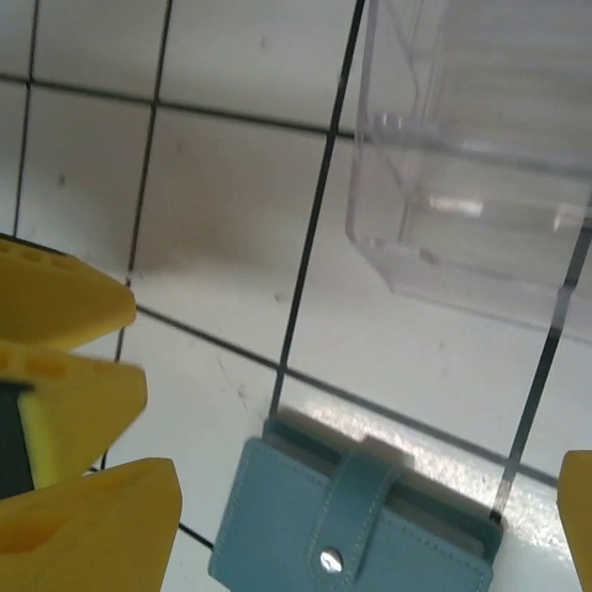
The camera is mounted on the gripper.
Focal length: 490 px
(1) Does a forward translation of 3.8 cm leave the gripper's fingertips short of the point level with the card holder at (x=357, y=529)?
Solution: Yes.
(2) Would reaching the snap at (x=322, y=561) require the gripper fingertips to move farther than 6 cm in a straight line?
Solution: Yes.
